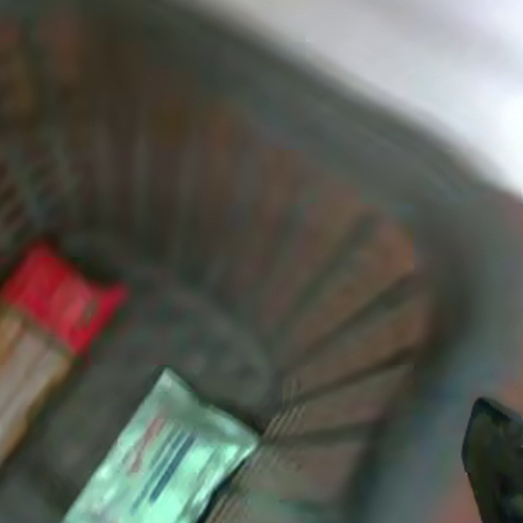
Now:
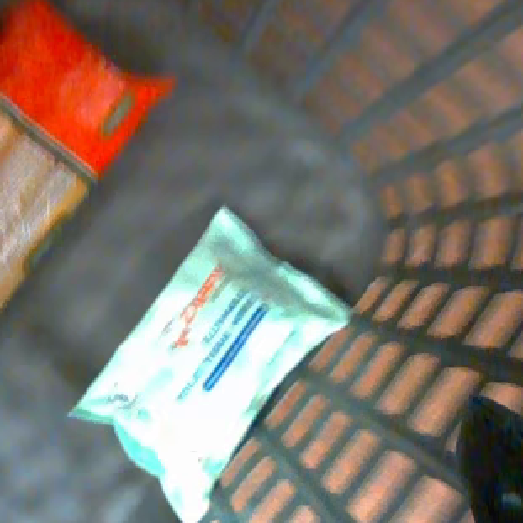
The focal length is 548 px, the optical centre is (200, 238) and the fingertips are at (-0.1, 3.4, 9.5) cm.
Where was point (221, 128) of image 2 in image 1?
[162, 317]
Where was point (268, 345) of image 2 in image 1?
[195, 464]
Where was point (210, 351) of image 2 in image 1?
[154, 472]
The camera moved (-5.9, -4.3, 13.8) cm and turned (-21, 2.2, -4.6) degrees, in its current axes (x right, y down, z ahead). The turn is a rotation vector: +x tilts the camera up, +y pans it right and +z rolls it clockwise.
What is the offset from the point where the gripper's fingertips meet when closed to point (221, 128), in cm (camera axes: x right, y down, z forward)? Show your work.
Match in image 1: (162, 317)
Lens distortion: small
With the camera's turn undone = (162, 317) rotated by (21, -2.2, 4.6) degrees = (142, 109)
Disparity in x = 142 - 221 = -79 px
Pixels from centre = 142 - 200 = -58 px
Depth = (focal length · move right - pixels from centre · move ahead) / disparity = (548 · (-5.9) - (-58) · 13.8) / (-79) = (-3233.2 - (-800.4)) / (-79) = -2432.8 / (-79) = 30.8 cm
Right of the camera = (x - centre x) · depth / focal length = (221 - 200) · 30.8 / 548 = 1.2 cm
Down from the camera = (y - centre y) · depth / focal length = (128 - 238) · 30.8 / 548 = -6.2 cm
Offset = (right, down, depth) - fingertips = (1.2, -6.2, 30.8) - (-0.1, 3.4, 9.5) = (1.3, -9.6, 21.3) cm
Between the fingers? no
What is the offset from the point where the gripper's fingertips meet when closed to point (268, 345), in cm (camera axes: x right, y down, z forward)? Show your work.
Match in image 1: (195, 464)
Lens distortion: small
With the camera's turn undone = (195, 464) rotated by (21, -2.2, 4.6) degrees = (166, 250)
Disparity in x = 166 - 268 = -102 px
Pixels from centre = 166 - 200 = -34 px
Depth = (focal length · move right - pixels from centre · move ahead) / disparity = (548 · (-5.9) - (-34) · 13.8) / (-102) = (-3233.2 - (-469.2)) / (-102) = -2764 / (-102) = 27.1 cm
Right of the camera = (x - centre x) · depth / focal length = (268 - 200) · 27.1 / 548 = 3.4 cm
Down from the camera = (y - centre y) · depth / focal length = (345 - 238) · 27.1 / 548 = 5.3 cm
Offset = (right, down, depth) - fingertips = (3.4, 5.3, 27.1) - (-0.1, 3.4, 9.5) = (3.5, 1.9, 17.6) cm
Between the fingers? no
